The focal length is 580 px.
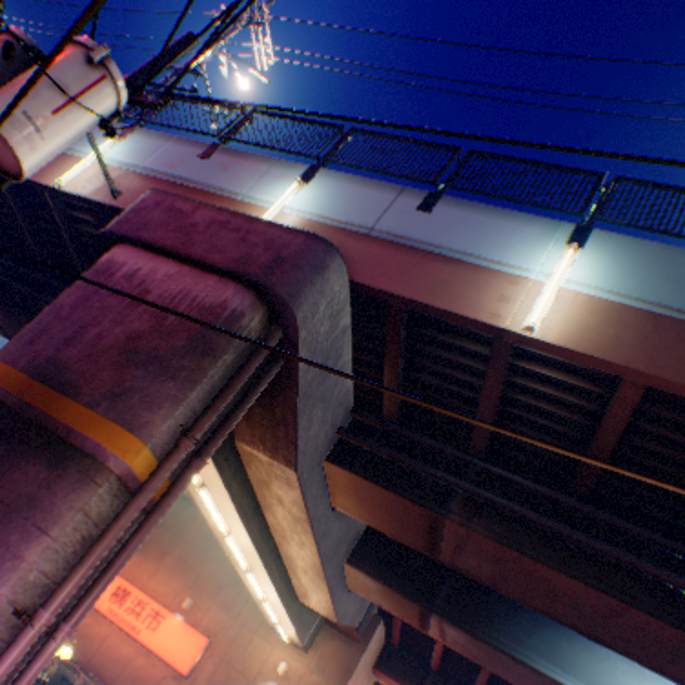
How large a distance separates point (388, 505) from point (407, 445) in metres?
1.23

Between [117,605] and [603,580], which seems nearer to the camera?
[603,580]

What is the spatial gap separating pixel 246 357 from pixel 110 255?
3.16 m

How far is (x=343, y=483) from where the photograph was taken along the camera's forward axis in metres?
11.7

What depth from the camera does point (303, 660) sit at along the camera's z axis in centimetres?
2060

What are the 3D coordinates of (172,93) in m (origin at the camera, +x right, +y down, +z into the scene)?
(-2.14, -3.03, 7.30)

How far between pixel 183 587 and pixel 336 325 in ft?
58.4

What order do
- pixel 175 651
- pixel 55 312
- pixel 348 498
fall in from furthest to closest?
pixel 175 651 > pixel 348 498 > pixel 55 312

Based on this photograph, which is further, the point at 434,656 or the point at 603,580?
the point at 434,656

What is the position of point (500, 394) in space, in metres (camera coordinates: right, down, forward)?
(2.47, 0.88, 9.64)

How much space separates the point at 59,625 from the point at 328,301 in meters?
5.80

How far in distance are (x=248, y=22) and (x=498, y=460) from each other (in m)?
15.1

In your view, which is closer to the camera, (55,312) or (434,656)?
(55,312)

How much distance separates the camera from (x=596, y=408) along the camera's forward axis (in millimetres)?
9179

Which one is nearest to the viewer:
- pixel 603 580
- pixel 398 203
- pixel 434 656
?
pixel 603 580

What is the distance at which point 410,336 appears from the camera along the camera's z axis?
34.1 feet

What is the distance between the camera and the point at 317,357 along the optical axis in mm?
9493

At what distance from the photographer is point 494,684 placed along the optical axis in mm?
21691

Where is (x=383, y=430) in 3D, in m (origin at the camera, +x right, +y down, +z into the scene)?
(0.77, 1.81, 11.73)

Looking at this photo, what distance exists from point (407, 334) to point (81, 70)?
6324mm

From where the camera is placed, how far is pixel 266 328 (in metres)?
8.79

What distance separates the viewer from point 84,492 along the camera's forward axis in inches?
261

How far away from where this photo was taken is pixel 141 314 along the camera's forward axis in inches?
332
